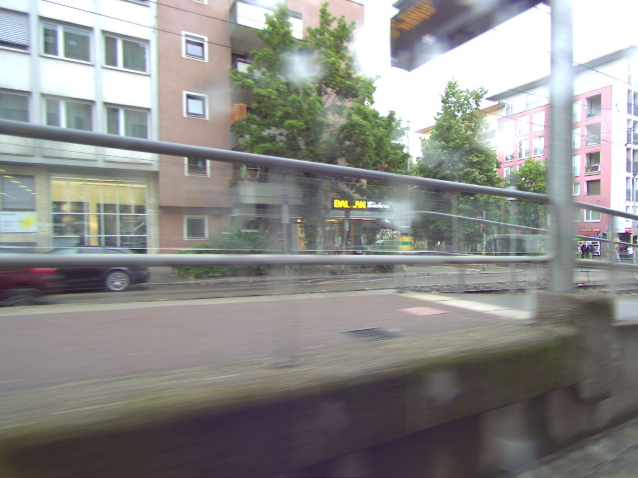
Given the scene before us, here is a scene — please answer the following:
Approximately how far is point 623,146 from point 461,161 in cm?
2547

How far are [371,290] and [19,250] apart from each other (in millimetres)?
3352

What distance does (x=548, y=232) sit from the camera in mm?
2798

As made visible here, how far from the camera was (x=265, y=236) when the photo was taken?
1831mm

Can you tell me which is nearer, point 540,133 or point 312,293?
point 540,133

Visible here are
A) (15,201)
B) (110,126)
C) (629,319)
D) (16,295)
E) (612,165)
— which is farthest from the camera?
(612,165)

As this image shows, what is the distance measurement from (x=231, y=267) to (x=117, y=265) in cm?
494

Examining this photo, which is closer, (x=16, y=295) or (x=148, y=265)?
(x=16, y=295)

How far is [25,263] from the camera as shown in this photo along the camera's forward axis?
8876mm

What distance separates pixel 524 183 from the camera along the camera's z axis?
5236mm

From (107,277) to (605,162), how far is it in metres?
47.9

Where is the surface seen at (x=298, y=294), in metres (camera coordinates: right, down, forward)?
(-0.20, 0.53, 3.85)

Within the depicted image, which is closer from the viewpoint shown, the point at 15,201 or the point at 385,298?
the point at 15,201

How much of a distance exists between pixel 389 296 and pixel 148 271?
35.7 feet

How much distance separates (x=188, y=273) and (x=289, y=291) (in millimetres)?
12679

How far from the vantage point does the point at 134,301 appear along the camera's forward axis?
8940 millimetres

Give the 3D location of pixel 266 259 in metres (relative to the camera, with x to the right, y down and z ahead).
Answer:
(-0.22, 0.08, 1.65)

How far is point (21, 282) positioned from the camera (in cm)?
883

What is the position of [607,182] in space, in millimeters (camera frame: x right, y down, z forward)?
(30814, -5804, 41153)

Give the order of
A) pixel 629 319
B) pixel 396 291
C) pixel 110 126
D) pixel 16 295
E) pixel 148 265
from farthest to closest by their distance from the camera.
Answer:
pixel 148 265 → pixel 16 295 → pixel 396 291 → pixel 629 319 → pixel 110 126

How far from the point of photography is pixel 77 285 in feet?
31.3

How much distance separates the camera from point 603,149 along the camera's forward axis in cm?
4116

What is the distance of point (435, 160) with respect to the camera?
29.8 metres
